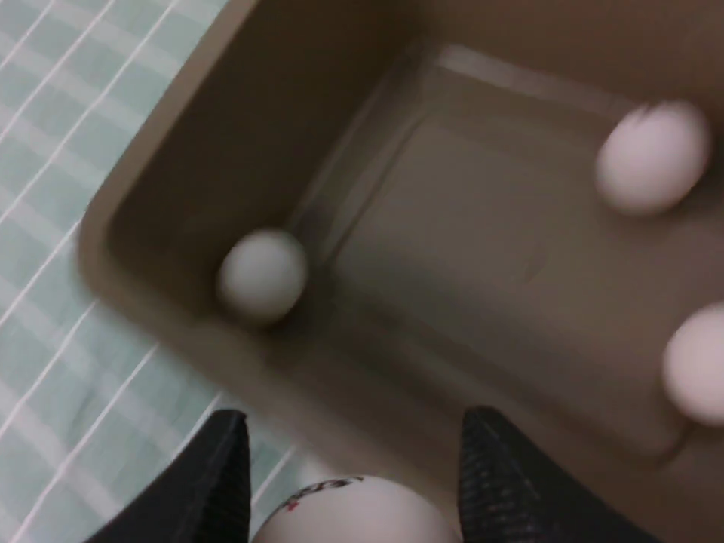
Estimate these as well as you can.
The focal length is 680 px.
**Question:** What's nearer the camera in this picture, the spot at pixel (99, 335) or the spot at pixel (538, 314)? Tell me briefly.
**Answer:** The spot at pixel (538, 314), I think.

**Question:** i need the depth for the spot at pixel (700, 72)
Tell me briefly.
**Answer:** 0.297 m.

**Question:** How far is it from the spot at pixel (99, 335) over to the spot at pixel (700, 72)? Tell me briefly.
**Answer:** Just about 0.321 m.

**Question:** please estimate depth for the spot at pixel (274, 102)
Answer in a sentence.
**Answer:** Its depth is about 0.329 m.

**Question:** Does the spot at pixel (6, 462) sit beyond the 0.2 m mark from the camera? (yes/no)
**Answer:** yes

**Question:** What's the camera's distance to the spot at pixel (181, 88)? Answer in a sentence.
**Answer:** I'd estimate 0.292 m.

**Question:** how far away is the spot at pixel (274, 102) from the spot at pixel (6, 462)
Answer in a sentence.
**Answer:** I'd say 0.238 m.

